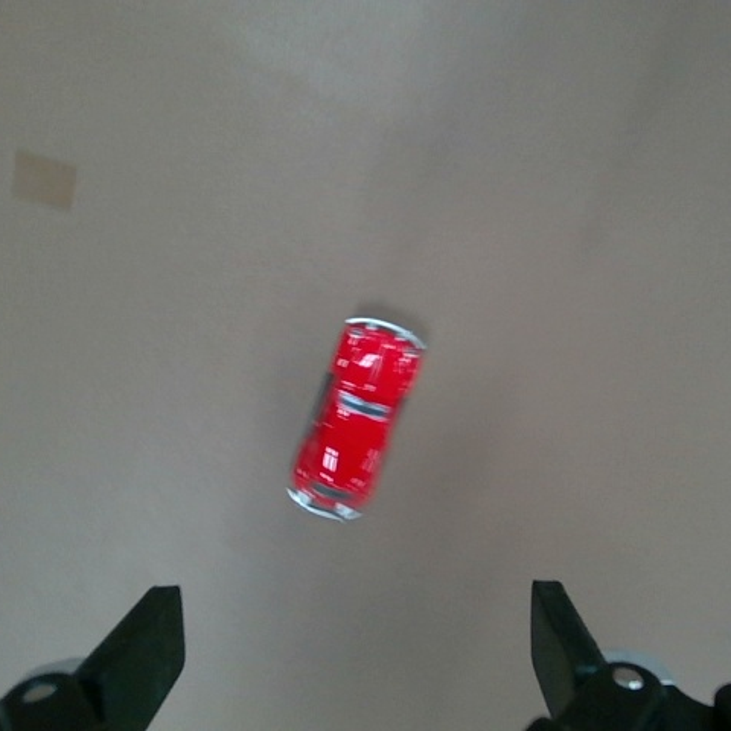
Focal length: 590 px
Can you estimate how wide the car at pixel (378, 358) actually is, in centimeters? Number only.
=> 4.2
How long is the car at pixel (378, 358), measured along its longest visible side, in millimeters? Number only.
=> 116
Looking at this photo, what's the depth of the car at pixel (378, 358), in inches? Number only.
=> 12.1
